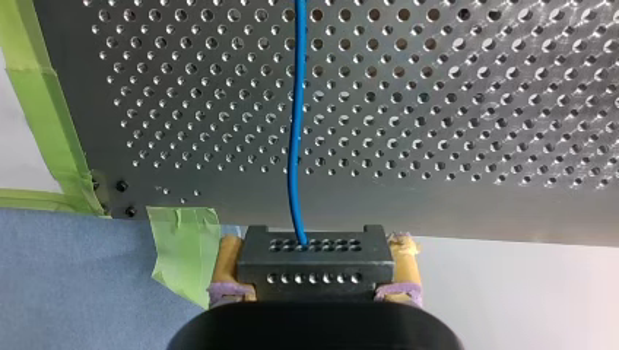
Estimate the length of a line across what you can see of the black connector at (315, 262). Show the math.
Actual span ≈ 4.2 cm
Opposite edges: (237, 262), (391, 262)
Span in the image = 391 − 237 = 154 px
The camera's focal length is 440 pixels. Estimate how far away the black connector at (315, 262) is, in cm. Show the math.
Distance = focal length × actual span / span in the image = 440 × 4.2 / 154 = 12.0 cm
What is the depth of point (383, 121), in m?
0.35
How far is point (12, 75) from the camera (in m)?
0.37
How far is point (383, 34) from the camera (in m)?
0.31
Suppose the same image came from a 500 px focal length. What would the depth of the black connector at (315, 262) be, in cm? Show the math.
Distance = focal length × actual span / span in the image = 500 × 4.2 / 154 = 13.6 cm
